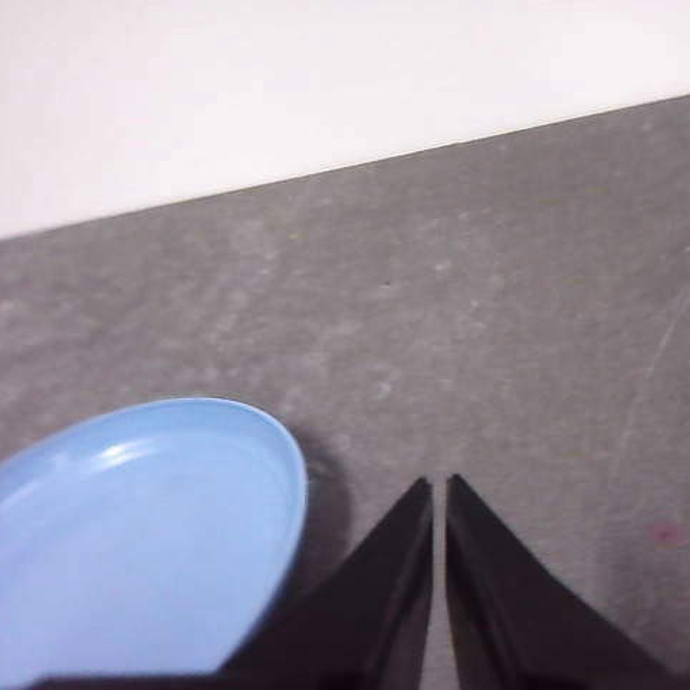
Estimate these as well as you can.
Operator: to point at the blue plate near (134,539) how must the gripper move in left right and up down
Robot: Just 5.5 inches to the left and 4.8 inches down.
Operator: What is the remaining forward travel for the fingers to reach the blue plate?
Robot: 5.7 inches more.
